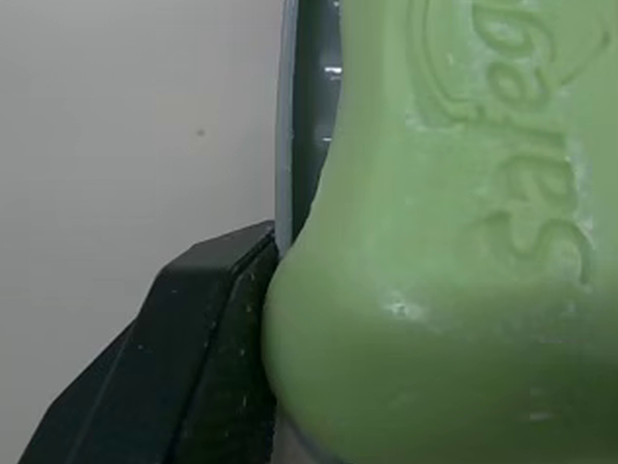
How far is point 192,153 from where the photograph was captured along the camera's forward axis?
11.1 cm

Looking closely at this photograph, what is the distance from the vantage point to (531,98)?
0.247 feet

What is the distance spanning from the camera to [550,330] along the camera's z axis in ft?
0.223

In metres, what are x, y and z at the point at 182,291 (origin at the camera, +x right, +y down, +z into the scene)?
(-0.012, 0.006, 0.078)

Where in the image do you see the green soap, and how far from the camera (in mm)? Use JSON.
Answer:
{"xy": [492, 166], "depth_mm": 73}

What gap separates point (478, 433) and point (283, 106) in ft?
0.157

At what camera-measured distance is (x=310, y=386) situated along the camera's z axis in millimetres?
75

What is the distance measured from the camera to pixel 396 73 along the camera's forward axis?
0.080 metres

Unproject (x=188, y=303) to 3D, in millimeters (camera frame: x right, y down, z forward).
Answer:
(-11, 7, 76)

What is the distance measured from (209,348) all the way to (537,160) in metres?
0.036

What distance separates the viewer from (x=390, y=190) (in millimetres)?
75

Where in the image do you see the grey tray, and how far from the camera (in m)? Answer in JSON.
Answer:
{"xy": [293, 112], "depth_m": 0.098}

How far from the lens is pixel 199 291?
7.7cm

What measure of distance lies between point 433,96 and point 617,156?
0.020 m

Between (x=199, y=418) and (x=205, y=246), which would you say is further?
(x=205, y=246)

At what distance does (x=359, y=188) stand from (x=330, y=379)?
0.062 feet

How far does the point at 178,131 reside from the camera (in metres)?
0.112

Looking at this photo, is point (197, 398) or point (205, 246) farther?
point (205, 246)
